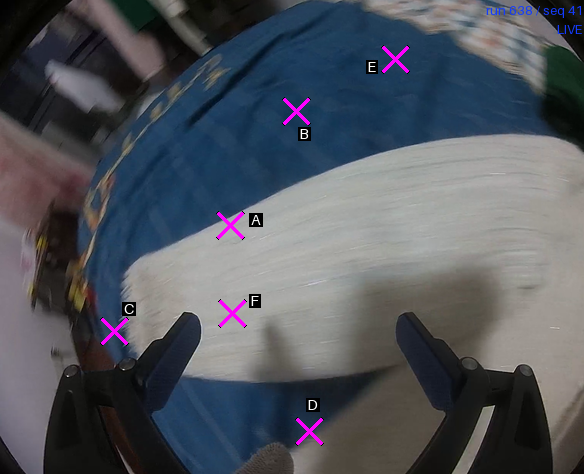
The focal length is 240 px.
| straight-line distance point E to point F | 0.39 m |
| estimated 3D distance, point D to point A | 0.19 m |
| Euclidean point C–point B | 0.36 m |
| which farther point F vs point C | point C |
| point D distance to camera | 0.13 m |
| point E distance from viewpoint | 0.25 m |
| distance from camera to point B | 0.25 m |
